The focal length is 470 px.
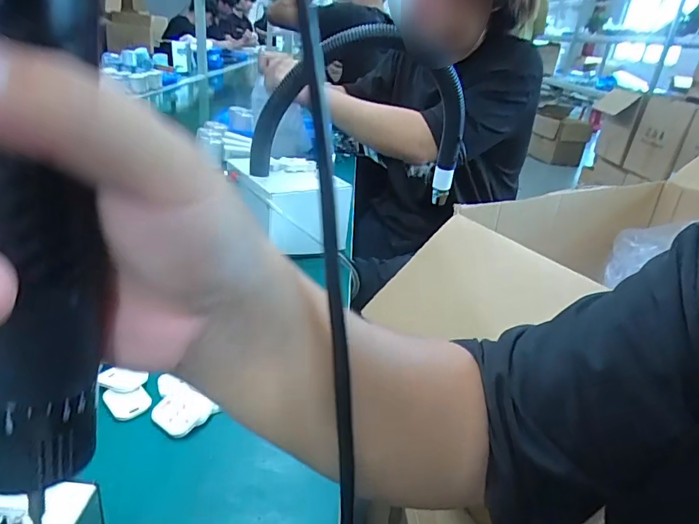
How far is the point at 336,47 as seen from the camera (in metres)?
0.553

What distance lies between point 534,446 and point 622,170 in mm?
2644

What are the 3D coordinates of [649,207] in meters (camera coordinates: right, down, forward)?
(0.503, -0.091, 0.786)

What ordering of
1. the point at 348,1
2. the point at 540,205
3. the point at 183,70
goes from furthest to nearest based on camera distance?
the point at 183,70 → the point at 348,1 → the point at 540,205

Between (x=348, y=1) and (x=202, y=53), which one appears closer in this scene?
(x=348, y=1)

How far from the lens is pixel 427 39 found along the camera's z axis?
34.55 inches

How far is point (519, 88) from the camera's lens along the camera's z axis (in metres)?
0.838

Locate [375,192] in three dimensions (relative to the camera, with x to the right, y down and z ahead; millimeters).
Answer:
(71, -186, 1252)

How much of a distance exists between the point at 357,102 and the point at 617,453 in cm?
69.4

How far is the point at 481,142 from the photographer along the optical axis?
0.869 metres

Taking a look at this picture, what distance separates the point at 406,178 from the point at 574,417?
0.846m

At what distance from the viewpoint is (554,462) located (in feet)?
0.807

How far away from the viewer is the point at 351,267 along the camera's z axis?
0.634m

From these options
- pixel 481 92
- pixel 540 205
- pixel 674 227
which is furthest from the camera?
pixel 481 92

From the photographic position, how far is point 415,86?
0.920m

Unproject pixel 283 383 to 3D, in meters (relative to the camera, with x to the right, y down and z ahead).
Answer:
(-0.027, 0.050, 0.190)

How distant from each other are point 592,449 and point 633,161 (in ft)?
8.153

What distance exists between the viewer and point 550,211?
0.688m

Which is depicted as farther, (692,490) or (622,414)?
(622,414)

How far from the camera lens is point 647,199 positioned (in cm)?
77.9

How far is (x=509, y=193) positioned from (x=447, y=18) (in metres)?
0.407

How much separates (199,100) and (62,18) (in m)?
1.095

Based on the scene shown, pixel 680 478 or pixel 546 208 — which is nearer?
pixel 680 478
